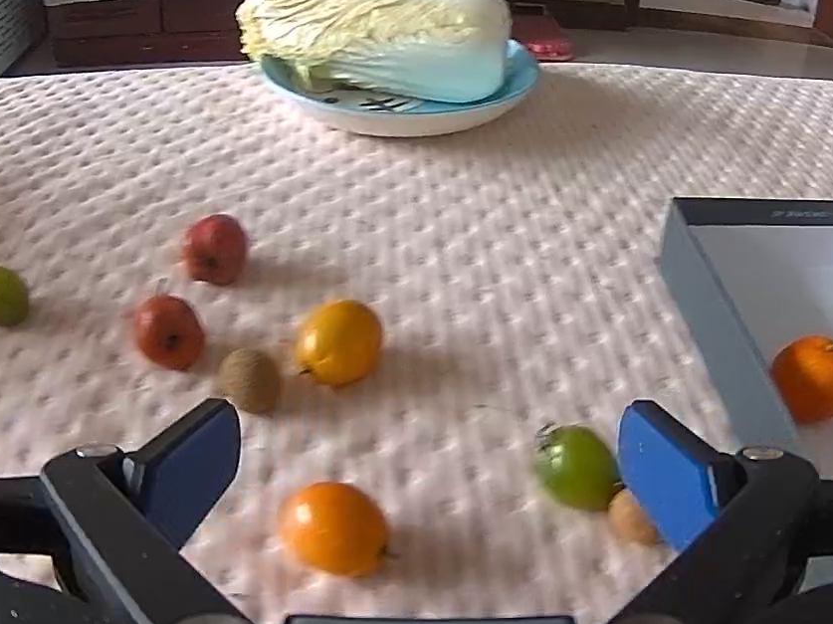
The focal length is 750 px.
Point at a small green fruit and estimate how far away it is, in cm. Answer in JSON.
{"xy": [573, 466], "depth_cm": 24.5}
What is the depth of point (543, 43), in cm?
195.8
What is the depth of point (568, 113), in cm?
54.2
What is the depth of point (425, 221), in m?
0.410
